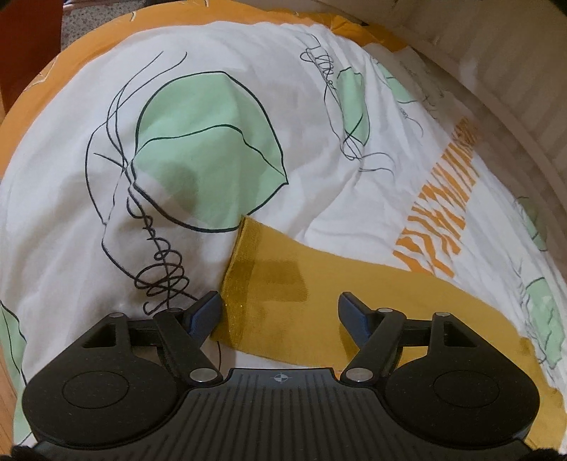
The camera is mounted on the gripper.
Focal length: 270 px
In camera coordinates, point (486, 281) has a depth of 29.6 cm.
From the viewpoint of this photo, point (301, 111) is 22.4 cm away.
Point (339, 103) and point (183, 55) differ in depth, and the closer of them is point (183, 55).
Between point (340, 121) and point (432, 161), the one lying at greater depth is point (432, 161).
